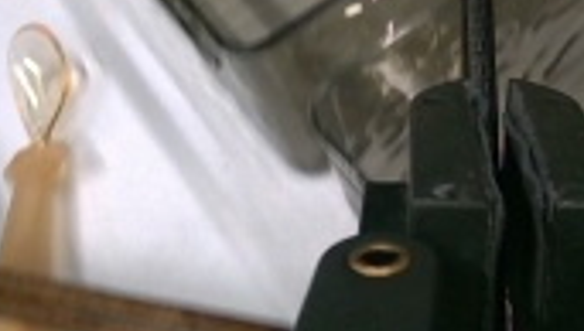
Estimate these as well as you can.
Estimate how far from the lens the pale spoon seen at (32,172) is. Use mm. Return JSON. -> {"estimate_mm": 268}
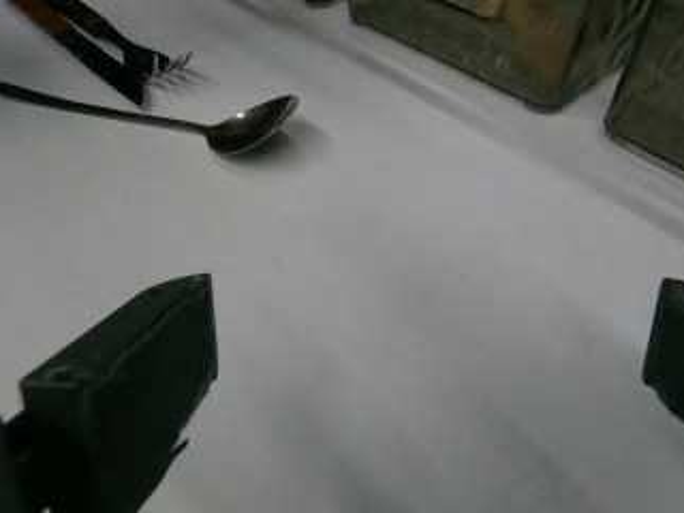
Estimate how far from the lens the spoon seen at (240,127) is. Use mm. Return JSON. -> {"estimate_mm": 205}
